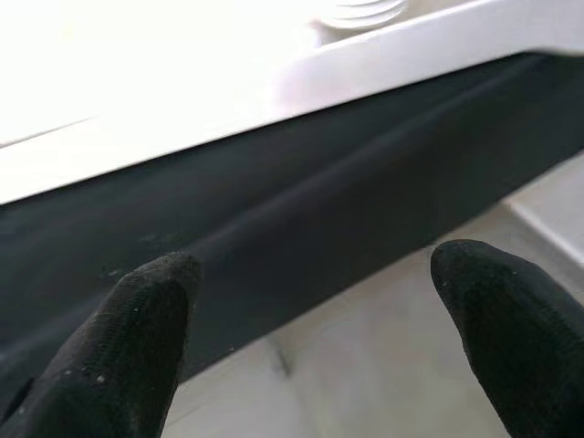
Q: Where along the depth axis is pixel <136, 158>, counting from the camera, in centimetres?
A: It's roughly 22.2 cm from the lens.
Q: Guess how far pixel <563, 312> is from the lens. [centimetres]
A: It's roughly 6.4 cm from the lens.
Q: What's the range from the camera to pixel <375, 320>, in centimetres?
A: Roughly 84.6 cm from the viewpoint.
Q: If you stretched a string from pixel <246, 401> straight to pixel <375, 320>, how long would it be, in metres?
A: My estimate is 0.336 m.
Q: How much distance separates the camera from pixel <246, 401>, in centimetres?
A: The camera is 81.5 cm from pixel <246, 401>.
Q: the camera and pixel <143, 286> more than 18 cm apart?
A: no
